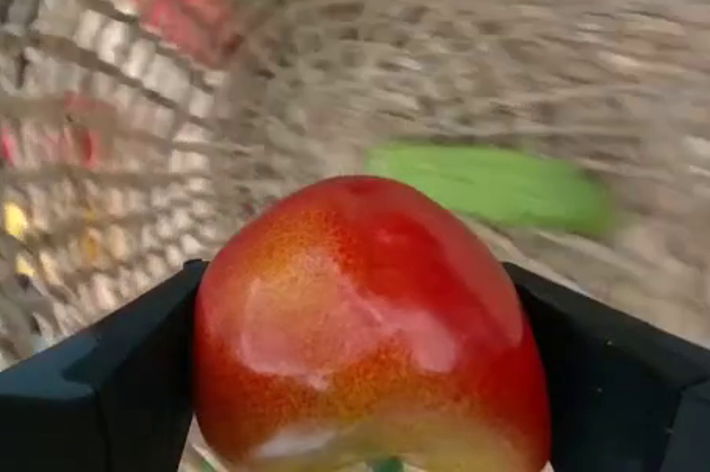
Prompt: Any idea how wide the cucumber near (487,183) is?
Response: 3.9 cm or so.

Prompt: I'd like the real length of the cucumber near (487,183), please.
Response: Looks like 13.1 cm.

Prompt: I need to know which of the red-and-yellow fruit near (371,324) and the cucumber near (487,183) is farther from the camera.
Response: The cucumber.

